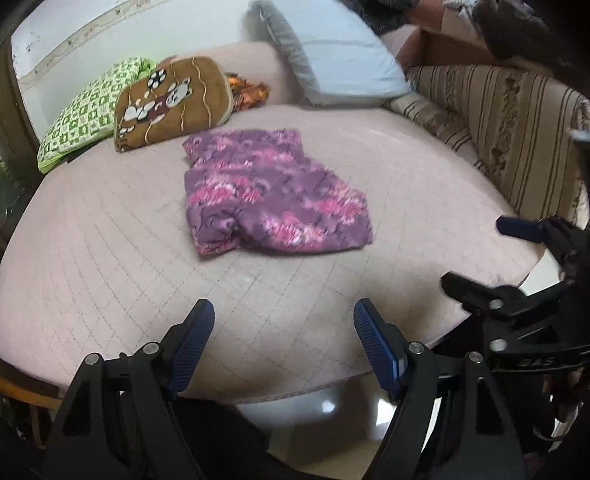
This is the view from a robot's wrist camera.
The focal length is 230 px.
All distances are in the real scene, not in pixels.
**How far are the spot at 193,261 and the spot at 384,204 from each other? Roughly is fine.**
~28 centimetres

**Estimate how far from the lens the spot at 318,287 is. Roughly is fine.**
~24 centimetres

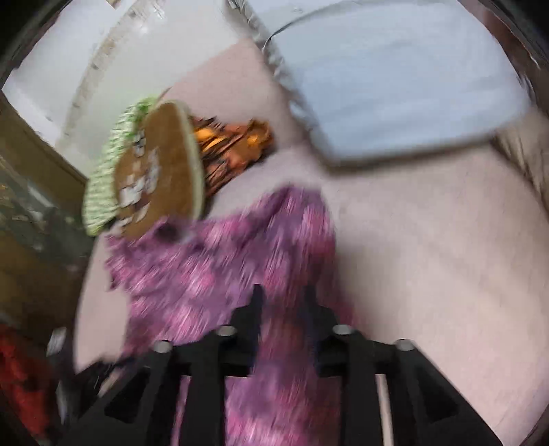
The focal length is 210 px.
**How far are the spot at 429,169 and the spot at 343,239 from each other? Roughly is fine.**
~14 centimetres

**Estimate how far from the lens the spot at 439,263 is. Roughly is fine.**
~15 centimetres

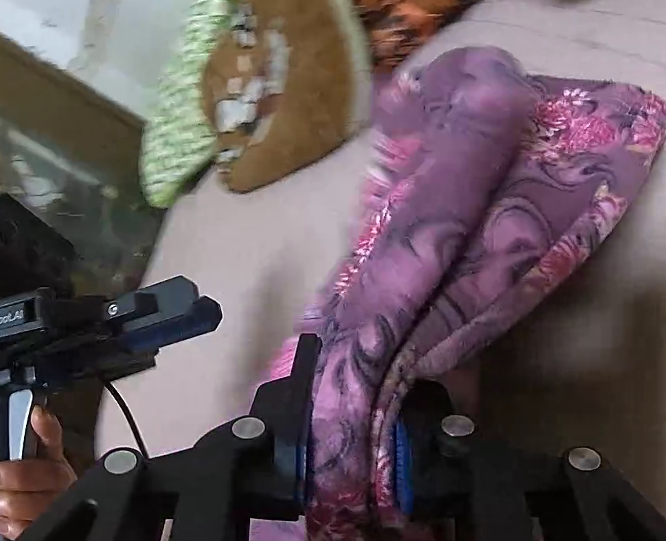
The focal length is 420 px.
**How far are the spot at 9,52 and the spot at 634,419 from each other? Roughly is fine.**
~175 centimetres

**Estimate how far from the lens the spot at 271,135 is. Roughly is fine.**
~51 centimetres

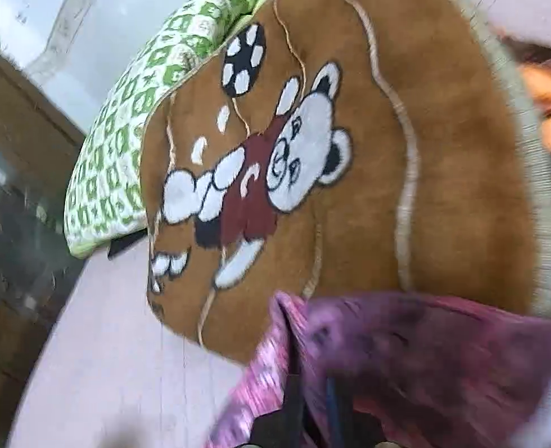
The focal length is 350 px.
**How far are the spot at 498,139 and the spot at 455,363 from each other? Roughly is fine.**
~10 centimetres

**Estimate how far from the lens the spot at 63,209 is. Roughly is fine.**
~98 centimetres

